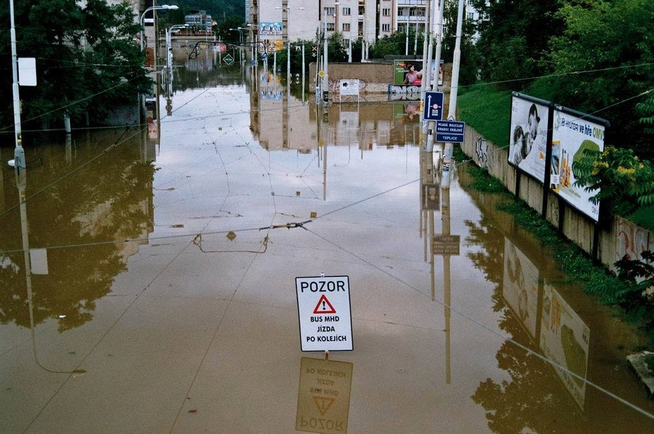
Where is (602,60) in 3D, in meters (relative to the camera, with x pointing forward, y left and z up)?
(24.02, -8.66, 4.93)

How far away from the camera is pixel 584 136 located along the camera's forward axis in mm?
18500

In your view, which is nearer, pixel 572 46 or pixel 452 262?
pixel 452 262

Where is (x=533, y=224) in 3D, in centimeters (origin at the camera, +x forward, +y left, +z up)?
(2180, -591, -21)

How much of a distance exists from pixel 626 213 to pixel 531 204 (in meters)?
12.7

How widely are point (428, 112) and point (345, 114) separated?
28.0m

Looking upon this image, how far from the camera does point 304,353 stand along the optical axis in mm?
12789

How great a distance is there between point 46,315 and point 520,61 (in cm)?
3380

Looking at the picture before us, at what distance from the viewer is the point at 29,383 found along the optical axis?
11.5 metres

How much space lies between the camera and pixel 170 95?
7219cm

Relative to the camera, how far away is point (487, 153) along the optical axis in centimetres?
3053

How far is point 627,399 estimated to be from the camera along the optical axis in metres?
11.1

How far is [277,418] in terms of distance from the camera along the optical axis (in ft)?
34.5

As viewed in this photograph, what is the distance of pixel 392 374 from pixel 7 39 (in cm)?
2956

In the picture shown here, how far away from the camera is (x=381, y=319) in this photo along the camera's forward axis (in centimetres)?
1438

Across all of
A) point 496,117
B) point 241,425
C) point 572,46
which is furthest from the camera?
point 496,117

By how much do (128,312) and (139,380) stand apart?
3402 mm

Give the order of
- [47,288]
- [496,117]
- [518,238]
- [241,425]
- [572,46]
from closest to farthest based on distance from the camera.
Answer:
[241,425]
[47,288]
[518,238]
[572,46]
[496,117]

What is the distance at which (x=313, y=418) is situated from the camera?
10.6 meters

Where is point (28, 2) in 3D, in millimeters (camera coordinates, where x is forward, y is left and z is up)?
(36219, 14173, 10190)

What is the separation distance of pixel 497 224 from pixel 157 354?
12.8 m

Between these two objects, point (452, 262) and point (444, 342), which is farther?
point (452, 262)

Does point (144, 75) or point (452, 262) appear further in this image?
point (144, 75)
